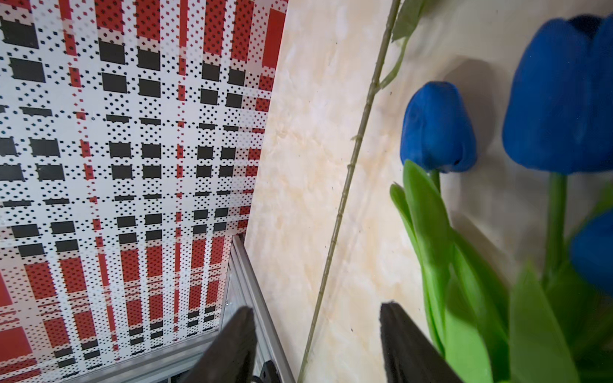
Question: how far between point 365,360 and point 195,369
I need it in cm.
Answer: 16.4 centimetres

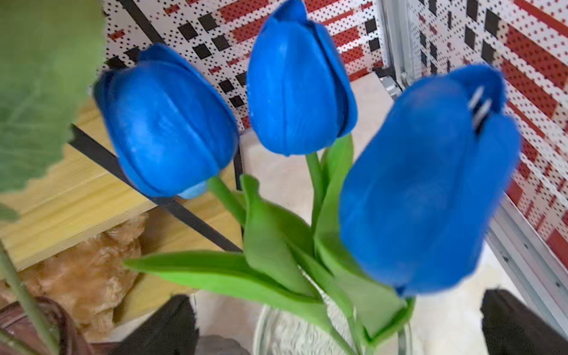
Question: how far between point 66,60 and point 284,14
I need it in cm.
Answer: 5.1 centimetres

